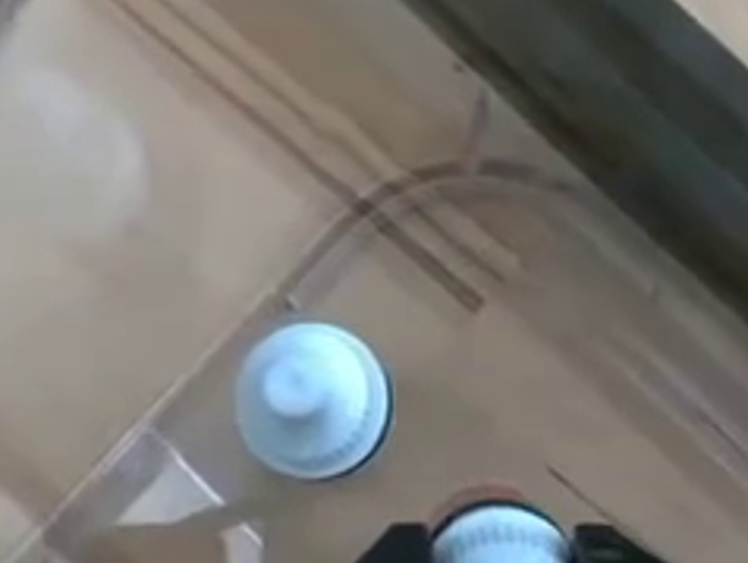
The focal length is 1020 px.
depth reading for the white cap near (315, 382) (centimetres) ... 10
